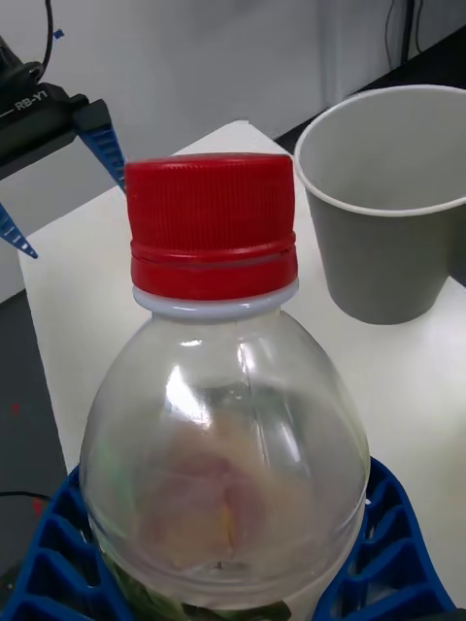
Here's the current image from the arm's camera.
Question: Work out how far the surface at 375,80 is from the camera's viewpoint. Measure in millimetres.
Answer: Depth: 2201 millimetres.

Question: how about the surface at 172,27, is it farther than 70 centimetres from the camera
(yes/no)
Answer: yes

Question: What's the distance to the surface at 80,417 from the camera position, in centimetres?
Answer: 56.2 centimetres or so.

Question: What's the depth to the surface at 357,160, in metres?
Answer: Roughly 0.497 metres.

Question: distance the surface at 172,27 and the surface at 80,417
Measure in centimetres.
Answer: approx 160.4 centimetres

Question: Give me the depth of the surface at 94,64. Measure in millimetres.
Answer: Its depth is about 1453 millimetres.

